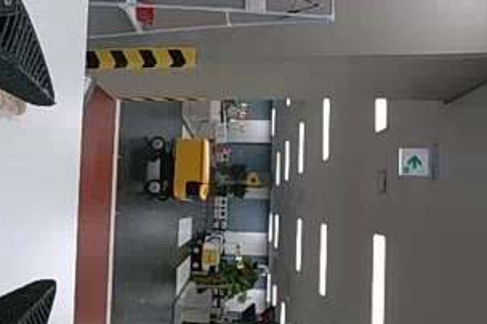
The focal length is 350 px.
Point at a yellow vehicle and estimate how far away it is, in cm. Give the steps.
Pixel: (178, 164)
Opposite edges: (177, 197), (181, 139)
Span in the image = √((181 − 177)² + (197 − 139)²) = 58 px
Actual span ≈ 70.0 cm
Depth = focal length × actual span ÷ span in the image = 350 × 70.0 ÷ 58 = 422.4 cm
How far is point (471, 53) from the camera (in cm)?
193.9
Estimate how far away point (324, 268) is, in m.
6.17
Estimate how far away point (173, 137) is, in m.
5.97
